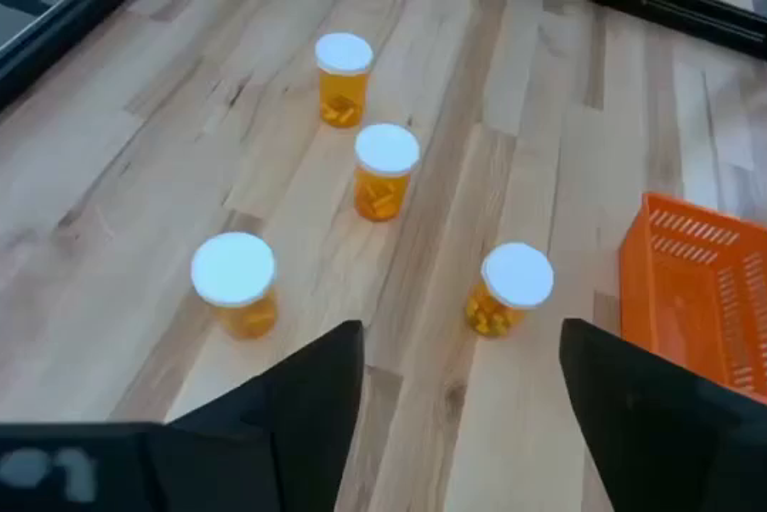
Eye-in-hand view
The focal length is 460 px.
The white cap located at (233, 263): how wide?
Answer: 1.7 in
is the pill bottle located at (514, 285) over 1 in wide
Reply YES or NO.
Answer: YES
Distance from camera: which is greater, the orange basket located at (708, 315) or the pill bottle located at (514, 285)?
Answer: the orange basket
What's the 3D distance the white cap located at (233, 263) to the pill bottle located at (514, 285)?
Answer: 6.5 in
